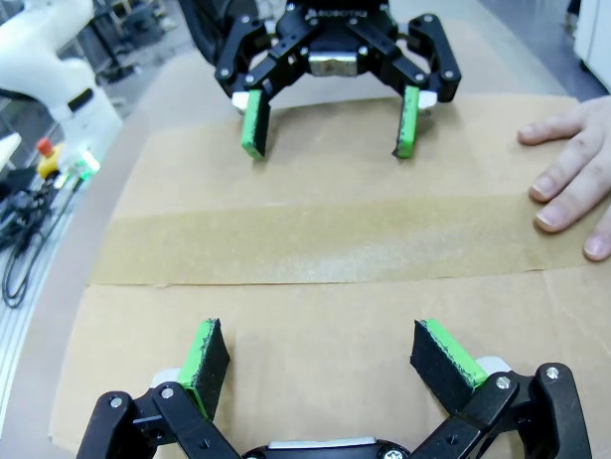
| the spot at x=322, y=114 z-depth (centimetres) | 24.4 |
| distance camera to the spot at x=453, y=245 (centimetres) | 16.3 |
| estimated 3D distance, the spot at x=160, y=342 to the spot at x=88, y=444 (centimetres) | 8.6 |
